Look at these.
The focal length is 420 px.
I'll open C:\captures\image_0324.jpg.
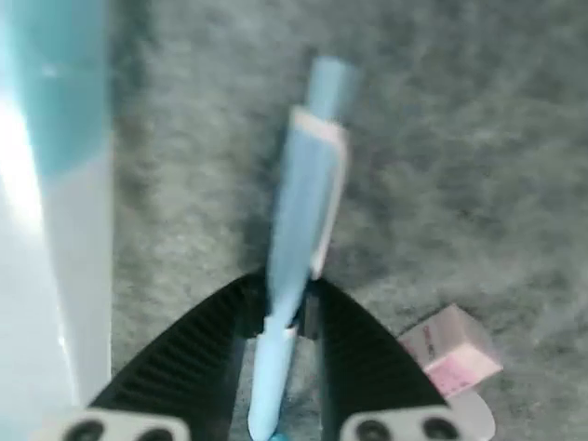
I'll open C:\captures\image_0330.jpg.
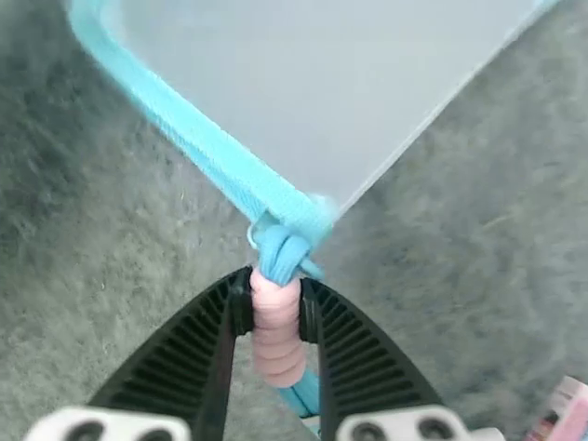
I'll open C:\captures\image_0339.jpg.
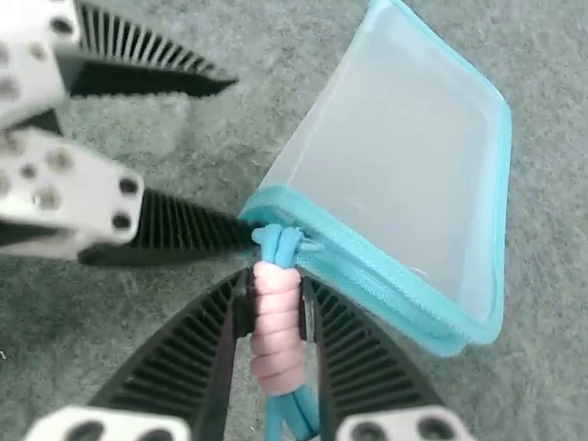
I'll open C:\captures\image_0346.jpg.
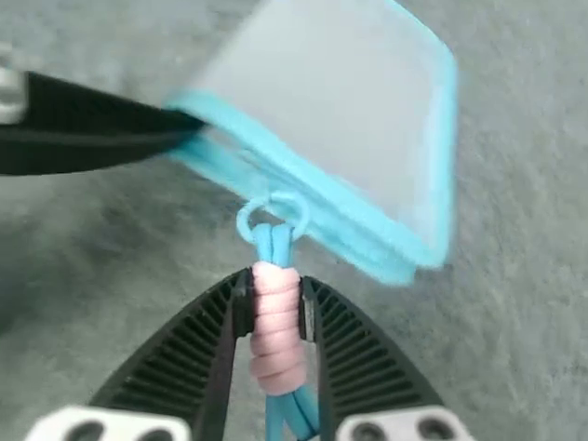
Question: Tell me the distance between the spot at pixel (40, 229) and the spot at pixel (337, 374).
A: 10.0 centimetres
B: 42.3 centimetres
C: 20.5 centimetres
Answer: C

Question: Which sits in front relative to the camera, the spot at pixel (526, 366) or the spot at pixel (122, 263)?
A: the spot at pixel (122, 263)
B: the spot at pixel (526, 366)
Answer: A

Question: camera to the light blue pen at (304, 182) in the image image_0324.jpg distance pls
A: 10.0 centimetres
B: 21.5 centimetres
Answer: A

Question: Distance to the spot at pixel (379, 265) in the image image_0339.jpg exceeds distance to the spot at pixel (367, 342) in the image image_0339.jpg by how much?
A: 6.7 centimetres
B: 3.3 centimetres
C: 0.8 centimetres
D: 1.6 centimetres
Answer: A

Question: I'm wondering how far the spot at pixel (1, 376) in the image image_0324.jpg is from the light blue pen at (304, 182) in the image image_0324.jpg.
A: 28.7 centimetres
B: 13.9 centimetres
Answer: B

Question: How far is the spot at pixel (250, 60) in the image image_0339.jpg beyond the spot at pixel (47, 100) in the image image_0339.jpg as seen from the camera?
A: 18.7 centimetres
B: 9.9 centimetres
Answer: A

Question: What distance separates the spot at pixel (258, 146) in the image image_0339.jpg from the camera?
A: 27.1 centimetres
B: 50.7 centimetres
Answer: A

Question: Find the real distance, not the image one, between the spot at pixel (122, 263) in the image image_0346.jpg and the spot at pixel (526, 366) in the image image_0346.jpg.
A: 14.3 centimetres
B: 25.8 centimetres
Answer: B

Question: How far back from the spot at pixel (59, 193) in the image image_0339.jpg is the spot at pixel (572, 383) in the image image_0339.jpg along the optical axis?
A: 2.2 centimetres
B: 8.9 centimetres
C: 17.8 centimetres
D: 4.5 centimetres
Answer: C

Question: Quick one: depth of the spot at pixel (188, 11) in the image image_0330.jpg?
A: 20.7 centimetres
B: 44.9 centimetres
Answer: A

